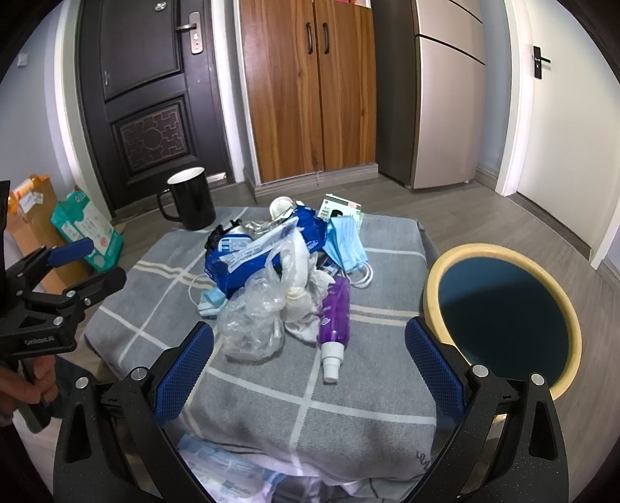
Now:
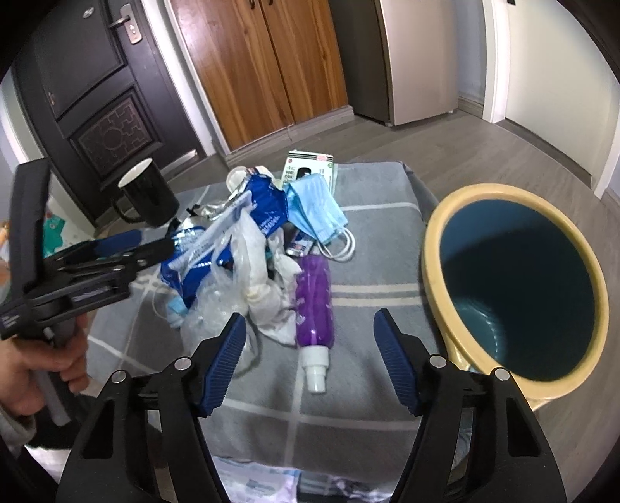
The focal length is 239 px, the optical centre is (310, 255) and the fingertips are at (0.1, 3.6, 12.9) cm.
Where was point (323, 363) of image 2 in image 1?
[340, 357]
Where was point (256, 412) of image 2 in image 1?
[271, 395]
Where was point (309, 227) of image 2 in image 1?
[337, 257]
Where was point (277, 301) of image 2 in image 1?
[309, 304]
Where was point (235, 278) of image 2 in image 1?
[283, 277]
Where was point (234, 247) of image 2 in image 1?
[285, 254]
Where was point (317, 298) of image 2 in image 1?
[340, 308]
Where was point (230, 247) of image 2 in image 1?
[280, 254]
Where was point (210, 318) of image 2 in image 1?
[254, 305]
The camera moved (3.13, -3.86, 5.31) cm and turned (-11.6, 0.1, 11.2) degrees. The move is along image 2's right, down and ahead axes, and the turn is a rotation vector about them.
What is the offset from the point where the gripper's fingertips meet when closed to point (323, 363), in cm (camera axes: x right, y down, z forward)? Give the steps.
In image 1: (340, 357)
Lens distortion: small
Corrected for the turn = (340, 357) rotated by (11.6, -0.1, -11.2) degrees = (351, 297)
Disparity in y = 297 - 363 = -66 px
Pixels from centre = 297 - 255 = 42 px
Depth = (focal length · move down - pixels from centre · move ahead) / disparity = (239 · (-3.86) - 42 · 5.31) / (-66) = (-922.54 - 223.02) / (-66) = -1145.56 / (-66) = 17.4 cm
Right of the camera ≈ 1.0 cm
Down from the camera ≈ 8.5 cm
Offset = (right, down, depth) - fingertips = (1.0, 8.5, 17.4) - (0.1, 3.6, 12.9) = (0.9, 4.9, 4.5) cm
Would closing now pinch that exact spot? no
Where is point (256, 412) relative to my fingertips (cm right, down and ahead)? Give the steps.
In image 1: (271, 395)
Lens distortion: too large to triangulate
Depth ≈ 17.1 cm
Right of the camera ≈ -4.7 cm
Down from the camera ≈ 13.6 cm
Offset = (right, down, depth) - fingertips = (-4.7, 13.6, 17.1) - (0.1, 3.6, 12.9) = (-4.8, 10.0, 4.2) cm
Would closing now pinch that exact spot? no
